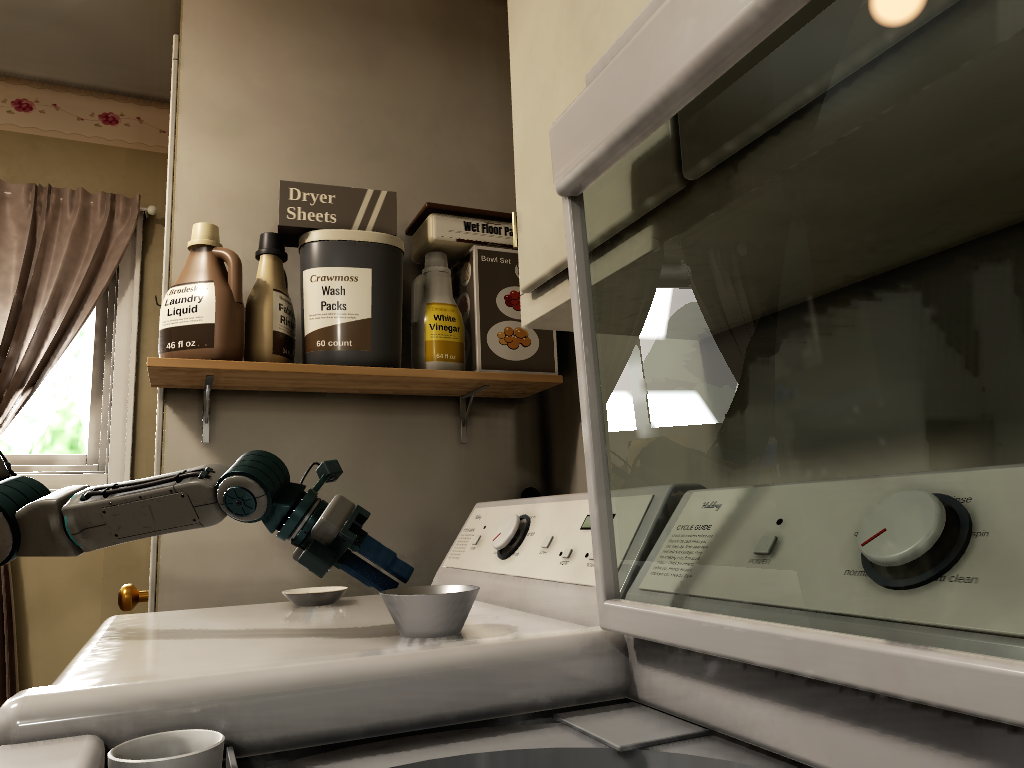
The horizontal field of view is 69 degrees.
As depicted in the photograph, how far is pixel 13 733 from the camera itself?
541mm

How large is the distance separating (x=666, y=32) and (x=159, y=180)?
213.6 centimetres

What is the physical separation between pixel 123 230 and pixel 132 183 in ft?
0.607

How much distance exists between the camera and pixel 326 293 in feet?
4.756

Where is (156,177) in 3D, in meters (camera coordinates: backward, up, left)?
(-2.328, 0.641, 1.103)

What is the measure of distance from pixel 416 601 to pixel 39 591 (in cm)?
168.3

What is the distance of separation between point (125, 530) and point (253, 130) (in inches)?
39.96

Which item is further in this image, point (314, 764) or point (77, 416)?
point (77, 416)

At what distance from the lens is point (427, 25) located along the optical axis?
185.0cm

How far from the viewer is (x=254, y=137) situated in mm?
1626

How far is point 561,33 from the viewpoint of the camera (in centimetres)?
98.9

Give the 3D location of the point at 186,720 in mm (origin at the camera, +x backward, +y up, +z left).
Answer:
(-585, -263, 254)

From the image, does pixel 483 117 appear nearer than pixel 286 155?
No

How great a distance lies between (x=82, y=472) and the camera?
2.107 metres

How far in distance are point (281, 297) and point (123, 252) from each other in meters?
1.024

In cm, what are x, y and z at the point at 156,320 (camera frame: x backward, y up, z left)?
(-225.5, 19.1, 106.8)

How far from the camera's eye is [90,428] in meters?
2.223

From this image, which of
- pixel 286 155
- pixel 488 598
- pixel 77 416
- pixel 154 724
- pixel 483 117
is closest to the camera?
pixel 154 724

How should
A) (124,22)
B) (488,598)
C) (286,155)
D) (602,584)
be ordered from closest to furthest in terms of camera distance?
(602,584)
(488,598)
(286,155)
(124,22)

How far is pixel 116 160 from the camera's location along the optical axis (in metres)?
2.290

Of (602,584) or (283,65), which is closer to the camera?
(602,584)

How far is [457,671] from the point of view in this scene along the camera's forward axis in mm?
678

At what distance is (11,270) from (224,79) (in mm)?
966
